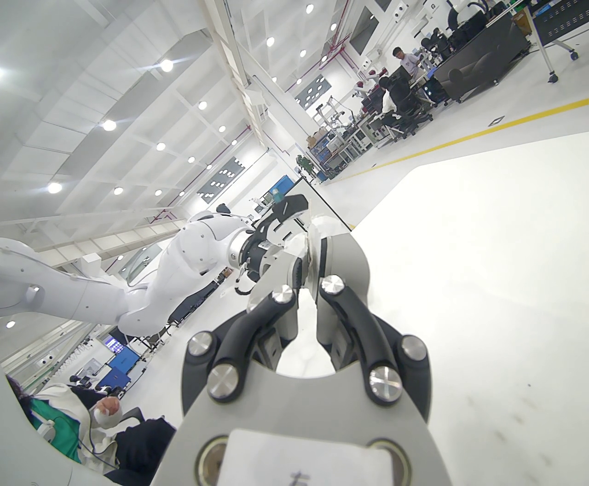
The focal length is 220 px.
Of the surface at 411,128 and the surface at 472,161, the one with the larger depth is the surface at 411,128.
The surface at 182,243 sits 0.40 m from the camera.
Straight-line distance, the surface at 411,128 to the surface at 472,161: 4.47 m.
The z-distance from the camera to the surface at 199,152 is 5.40 m.
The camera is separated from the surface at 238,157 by 5.76 m.
